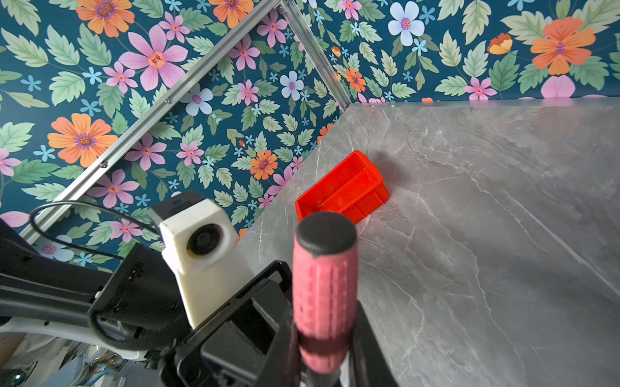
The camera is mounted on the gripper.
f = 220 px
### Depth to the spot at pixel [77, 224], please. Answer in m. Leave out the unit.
0.620

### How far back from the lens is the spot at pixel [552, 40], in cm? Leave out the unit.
32.5

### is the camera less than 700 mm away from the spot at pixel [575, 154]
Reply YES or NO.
YES

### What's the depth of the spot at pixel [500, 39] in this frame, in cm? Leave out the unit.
37.4

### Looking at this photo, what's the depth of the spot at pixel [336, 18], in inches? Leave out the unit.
24.0

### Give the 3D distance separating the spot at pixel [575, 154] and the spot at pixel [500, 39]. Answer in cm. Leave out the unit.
21.6

